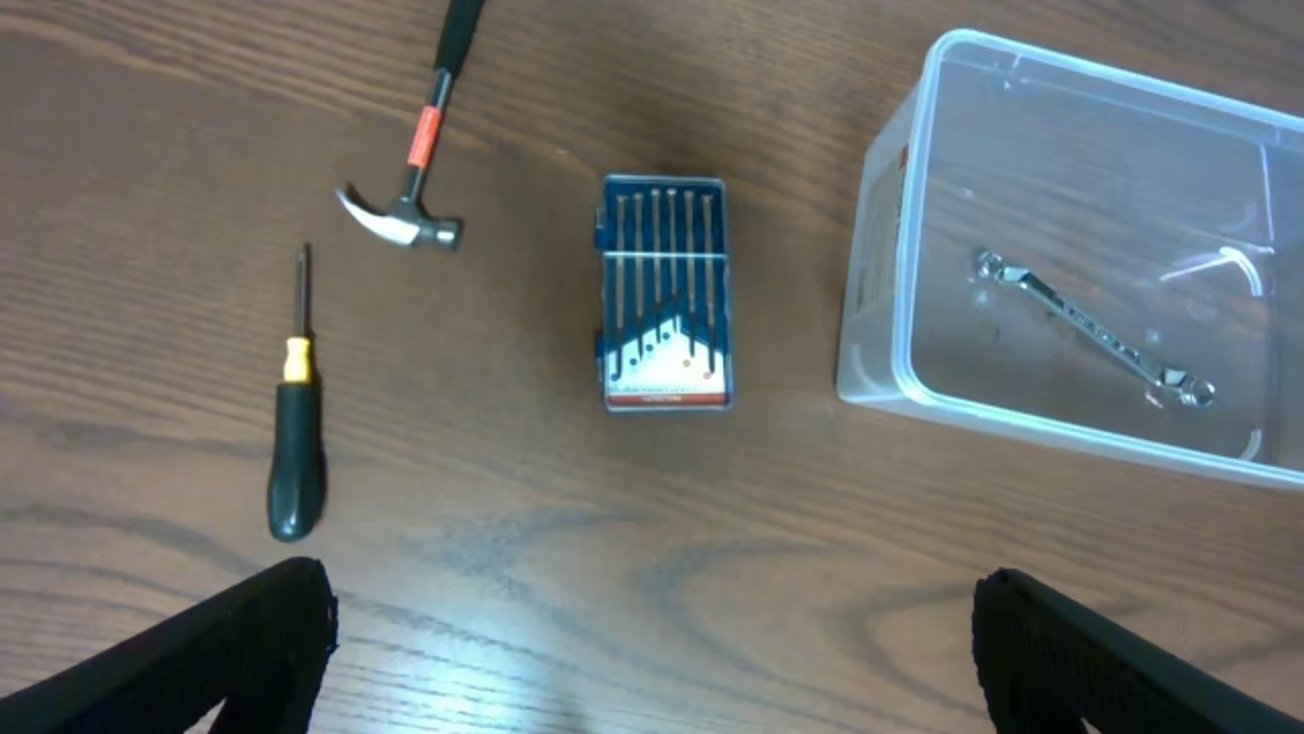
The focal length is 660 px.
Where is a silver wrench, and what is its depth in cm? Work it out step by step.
Location: (1166, 376)
Endpoints: (979, 257), (1210, 402)
Apparent span = √((1210 - 979)² + (402 - 257)²) = 273 px
True span ≈ 17.5 cm
Distance = focal length · true span / apparent span = 660 · 17.5 / 273 = 42.3 cm
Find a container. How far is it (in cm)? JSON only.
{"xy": [1084, 172], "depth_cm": 42.6}
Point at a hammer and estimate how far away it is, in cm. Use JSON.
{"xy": [404, 225], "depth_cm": 35.2}
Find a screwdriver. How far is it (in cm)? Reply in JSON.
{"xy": [296, 486], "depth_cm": 31.7}
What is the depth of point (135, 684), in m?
0.061
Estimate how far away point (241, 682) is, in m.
0.077
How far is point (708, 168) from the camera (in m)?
0.391
